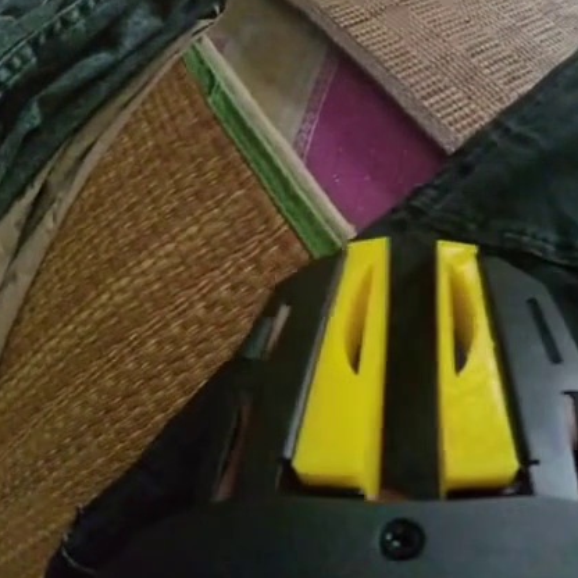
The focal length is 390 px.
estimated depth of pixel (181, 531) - 5.8 centimetres
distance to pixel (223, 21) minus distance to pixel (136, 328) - 8.6 centimetres
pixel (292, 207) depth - 20.3 centimetres
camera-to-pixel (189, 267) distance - 21.1 centimetres
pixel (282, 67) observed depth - 26.1 centimetres
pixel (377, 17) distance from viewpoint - 24.3 centimetres
